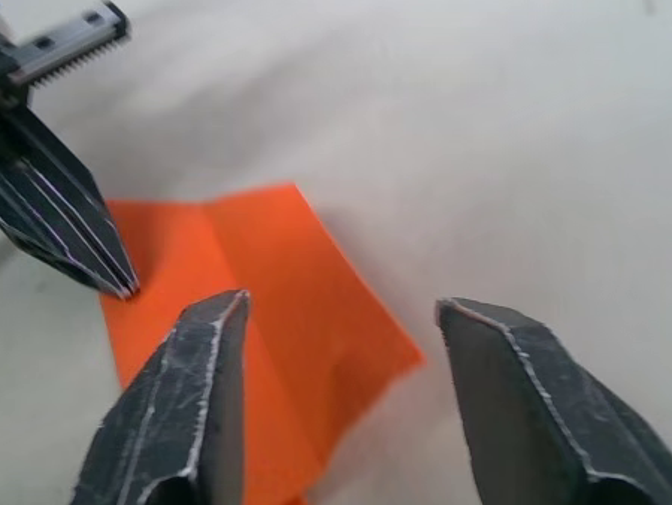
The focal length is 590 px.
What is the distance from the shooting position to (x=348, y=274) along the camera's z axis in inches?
5.72

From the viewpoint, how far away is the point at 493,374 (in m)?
0.081

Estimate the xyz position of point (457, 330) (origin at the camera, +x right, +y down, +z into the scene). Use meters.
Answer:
(0.019, 0.012, 0.094)

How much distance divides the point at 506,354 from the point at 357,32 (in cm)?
14.6

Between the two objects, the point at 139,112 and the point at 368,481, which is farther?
the point at 139,112

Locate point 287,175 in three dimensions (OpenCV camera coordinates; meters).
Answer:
(-0.014, -0.022, 0.169)

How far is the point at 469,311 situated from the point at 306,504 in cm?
5.2

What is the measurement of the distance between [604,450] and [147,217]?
151 millimetres

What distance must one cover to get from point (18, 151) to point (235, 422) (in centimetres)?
13.5

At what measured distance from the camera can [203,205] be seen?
0.590 feet

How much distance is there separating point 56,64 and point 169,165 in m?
0.044

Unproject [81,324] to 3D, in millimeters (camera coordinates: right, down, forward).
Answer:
(-71, 20, 160)

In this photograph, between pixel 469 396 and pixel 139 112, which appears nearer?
pixel 469 396

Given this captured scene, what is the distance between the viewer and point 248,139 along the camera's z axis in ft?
0.592

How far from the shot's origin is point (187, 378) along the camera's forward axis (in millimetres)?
69

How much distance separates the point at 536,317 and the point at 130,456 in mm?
83

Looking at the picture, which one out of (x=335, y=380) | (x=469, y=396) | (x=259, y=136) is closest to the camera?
(x=469, y=396)

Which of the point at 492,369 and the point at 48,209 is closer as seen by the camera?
the point at 492,369

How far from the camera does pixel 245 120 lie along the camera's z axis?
185 mm

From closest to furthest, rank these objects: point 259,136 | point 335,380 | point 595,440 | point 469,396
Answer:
point 595,440
point 469,396
point 335,380
point 259,136

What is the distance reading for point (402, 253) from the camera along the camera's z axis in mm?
139

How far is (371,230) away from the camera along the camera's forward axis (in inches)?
5.79

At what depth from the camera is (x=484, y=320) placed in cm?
8.5
